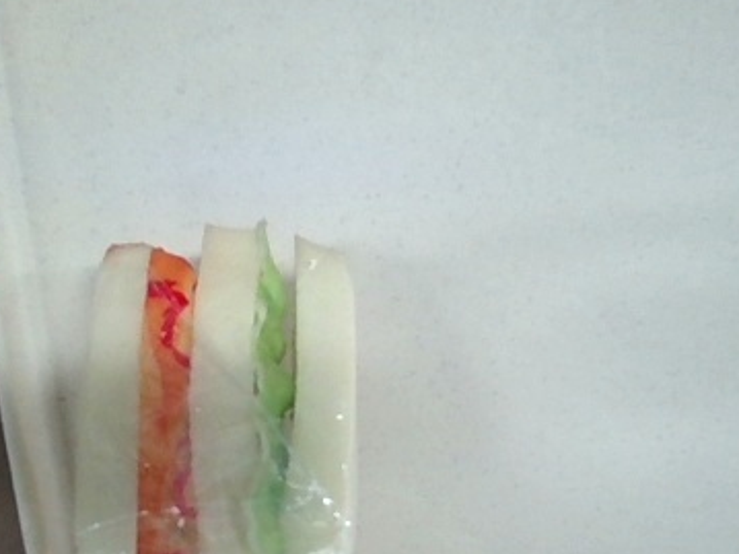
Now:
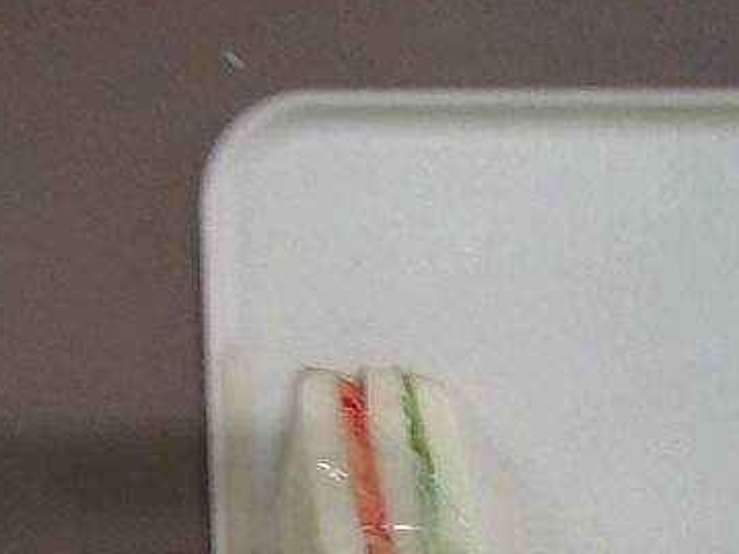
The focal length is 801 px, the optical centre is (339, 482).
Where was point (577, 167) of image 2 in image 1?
out of view
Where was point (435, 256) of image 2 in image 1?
[292, 75]
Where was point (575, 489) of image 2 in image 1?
[510, 395]
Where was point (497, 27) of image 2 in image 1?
out of view
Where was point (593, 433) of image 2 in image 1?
[529, 317]
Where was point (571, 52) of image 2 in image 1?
out of view
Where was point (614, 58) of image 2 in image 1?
out of view
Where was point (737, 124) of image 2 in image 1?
out of view
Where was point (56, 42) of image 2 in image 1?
out of view
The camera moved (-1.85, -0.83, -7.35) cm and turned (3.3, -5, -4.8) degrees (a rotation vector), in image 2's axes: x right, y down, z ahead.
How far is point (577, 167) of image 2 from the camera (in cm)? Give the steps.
Match in image 1: out of view, so can't triangulate
Depth ≈ 25.4 cm
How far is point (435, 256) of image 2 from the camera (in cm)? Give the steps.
Match in image 1: (292, 75)
Lens distortion: small
With the camera's turn undone = (292, 75) rotated by (-3.3, 5, 4.8) degrees = (394, 132)
Shift in y = 132 - 256 = -124 px
Pixels from centre = 132 - 482 = -350 px
Depth = (focal length * move down - pixels from centre * move ahead) / shift = (801 * (-0.83) - (-350) * (-7.35)) / (-124) = (-664.83 - 2572.5) / (-124) = -3237.33 / (-124) = 26.1 cm
